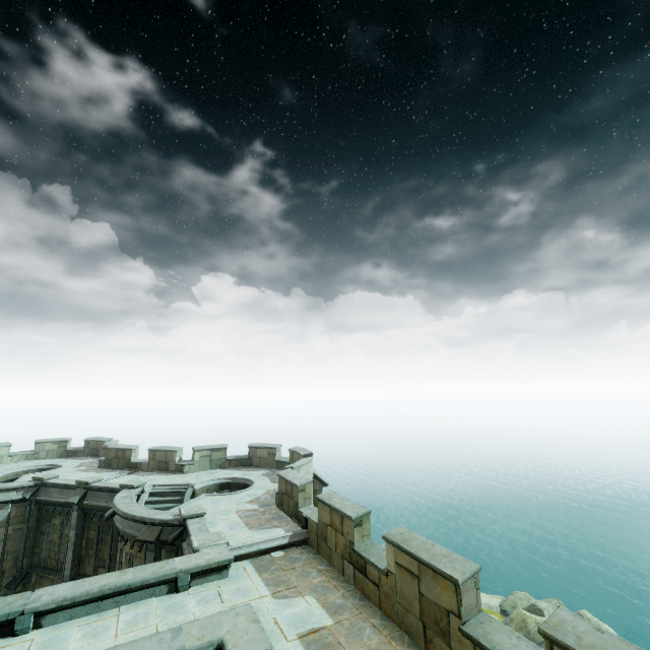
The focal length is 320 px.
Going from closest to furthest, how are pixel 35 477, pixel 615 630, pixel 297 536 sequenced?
pixel 297 536
pixel 35 477
pixel 615 630

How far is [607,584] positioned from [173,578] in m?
76.3

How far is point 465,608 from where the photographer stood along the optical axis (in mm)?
6234

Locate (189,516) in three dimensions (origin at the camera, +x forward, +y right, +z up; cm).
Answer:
(1288, -537, -759)

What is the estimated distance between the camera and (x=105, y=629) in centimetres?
763

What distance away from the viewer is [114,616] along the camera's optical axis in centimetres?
805

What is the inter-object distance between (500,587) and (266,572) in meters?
54.4

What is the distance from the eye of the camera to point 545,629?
4.91 m

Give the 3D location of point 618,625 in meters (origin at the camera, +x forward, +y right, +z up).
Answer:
(37.00, 33.36, -34.17)

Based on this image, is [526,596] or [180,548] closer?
[180,548]

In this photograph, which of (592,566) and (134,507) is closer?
(134,507)

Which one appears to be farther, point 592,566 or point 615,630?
point 592,566

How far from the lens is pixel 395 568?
780 centimetres

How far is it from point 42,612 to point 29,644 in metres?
0.58

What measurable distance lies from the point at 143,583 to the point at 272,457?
534 inches

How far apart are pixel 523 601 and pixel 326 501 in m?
23.1

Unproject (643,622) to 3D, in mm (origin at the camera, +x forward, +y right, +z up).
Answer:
(37750, 36983, -34506)

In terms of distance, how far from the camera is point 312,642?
714cm

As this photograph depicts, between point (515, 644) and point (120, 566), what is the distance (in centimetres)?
1568

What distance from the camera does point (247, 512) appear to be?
551 inches

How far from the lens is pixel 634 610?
43094 mm

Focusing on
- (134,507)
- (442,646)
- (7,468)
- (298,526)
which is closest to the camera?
(442,646)

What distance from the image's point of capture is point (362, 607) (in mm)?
8258
